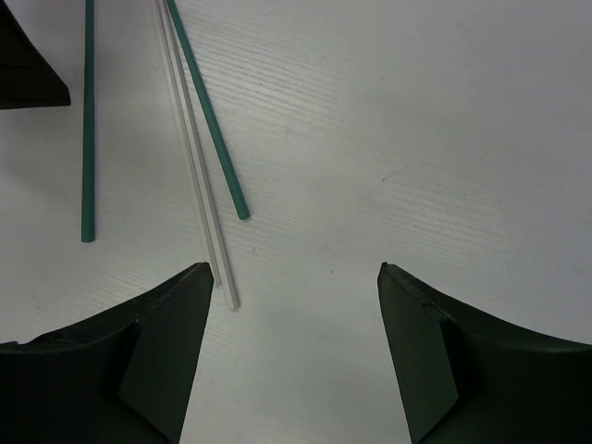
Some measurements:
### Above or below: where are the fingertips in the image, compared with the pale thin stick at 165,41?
below

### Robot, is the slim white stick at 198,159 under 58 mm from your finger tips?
no

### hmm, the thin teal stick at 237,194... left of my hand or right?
left

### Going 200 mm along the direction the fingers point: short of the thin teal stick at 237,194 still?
no

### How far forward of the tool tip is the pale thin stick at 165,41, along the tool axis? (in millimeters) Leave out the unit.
175

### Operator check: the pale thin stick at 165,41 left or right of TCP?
left

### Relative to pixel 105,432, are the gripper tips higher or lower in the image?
higher

